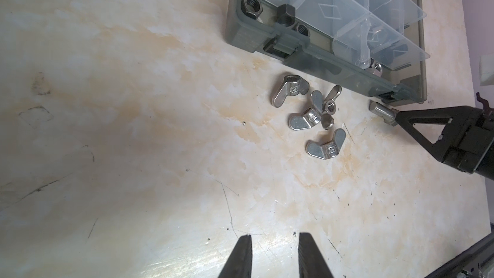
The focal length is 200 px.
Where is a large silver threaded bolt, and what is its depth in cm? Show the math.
Position in the image: (387, 113)
Edge pixels: (368, 107), (395, 118)
Span in pixels = √((395 - 368)² + (118 - 107)²) = 29 px
True span ≈ 4.4 cm
Distance from the camera = focal length × true span / span in pixels = 200 × 4.4 / 29 = 30.3 cm
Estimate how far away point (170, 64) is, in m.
0.169
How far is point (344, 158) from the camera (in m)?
0.264
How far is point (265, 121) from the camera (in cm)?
21.0
